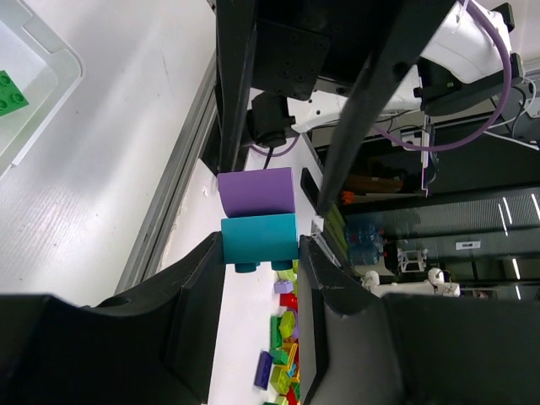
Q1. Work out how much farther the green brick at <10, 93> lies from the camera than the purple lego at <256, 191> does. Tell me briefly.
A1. Just about 142 mm.

